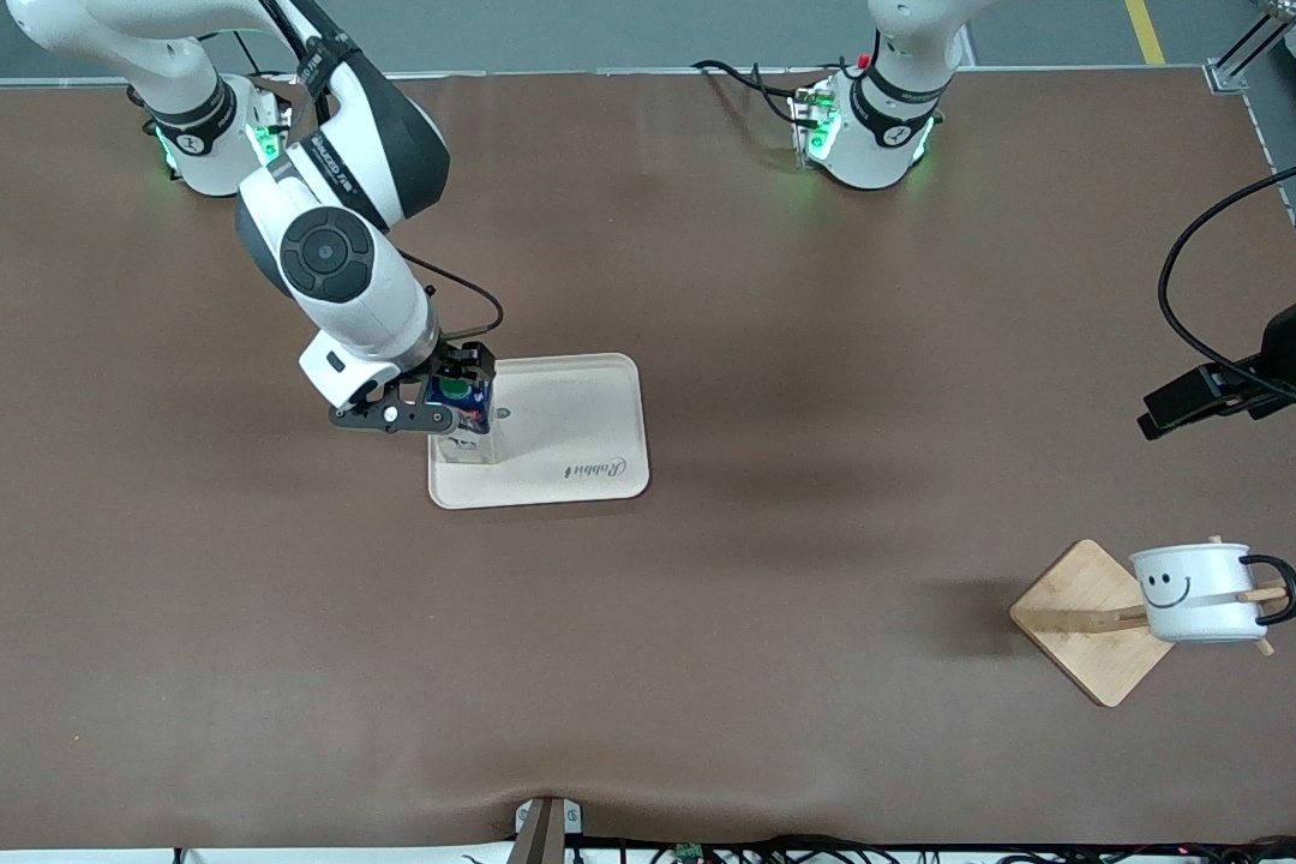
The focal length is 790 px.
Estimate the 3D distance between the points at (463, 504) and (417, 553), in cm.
9.2
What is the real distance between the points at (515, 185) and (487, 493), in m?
0.513
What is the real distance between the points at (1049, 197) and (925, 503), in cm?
57.6
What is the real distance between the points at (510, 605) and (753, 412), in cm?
43.9
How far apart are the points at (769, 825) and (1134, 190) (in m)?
1.133
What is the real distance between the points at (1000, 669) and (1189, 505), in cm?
36.6
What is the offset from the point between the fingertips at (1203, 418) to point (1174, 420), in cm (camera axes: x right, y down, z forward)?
-7.0, 0.3, -5.8
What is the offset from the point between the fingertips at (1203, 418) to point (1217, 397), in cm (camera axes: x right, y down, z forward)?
-6.9, -1.3, -9.5
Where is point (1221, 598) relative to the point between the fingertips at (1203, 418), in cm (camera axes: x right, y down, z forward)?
9.0, 16.7, 8.7
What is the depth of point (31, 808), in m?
0.969
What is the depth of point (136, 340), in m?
1.193
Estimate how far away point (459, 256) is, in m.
1.230
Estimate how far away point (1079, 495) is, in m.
1.085
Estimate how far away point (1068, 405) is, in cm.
113.4
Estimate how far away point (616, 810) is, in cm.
94.2
